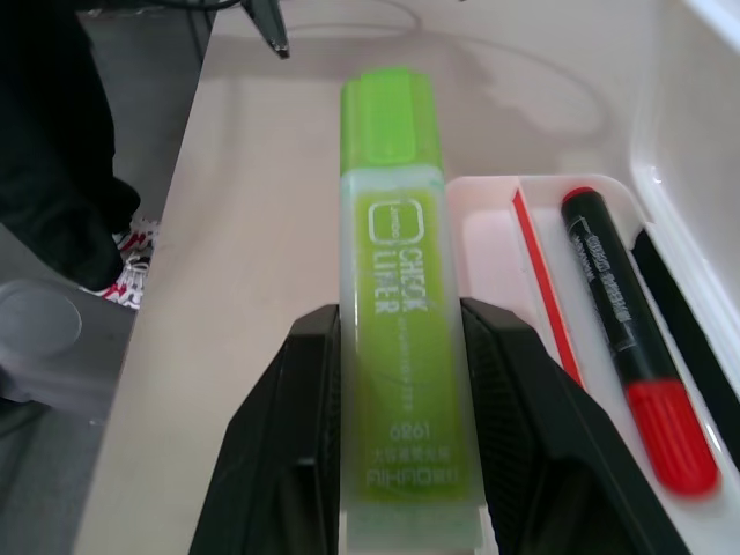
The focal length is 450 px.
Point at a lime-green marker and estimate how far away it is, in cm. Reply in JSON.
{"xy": [412, 488], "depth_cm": 7.7}
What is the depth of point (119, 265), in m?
0.835
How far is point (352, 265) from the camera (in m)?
0.094
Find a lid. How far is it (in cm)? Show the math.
Pixel: (389, 116)
Edge pixels: (342, 122), (435, 116)
Size in pixels = sqrt((435 - 342)**2 + (122 - 116)**2) = 93 px
Real size ~ 2.4 cm
Depth = focal length * real size / size in pixels = 450 * 2.4 / 93 = 11.6 cm
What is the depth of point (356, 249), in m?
0.096
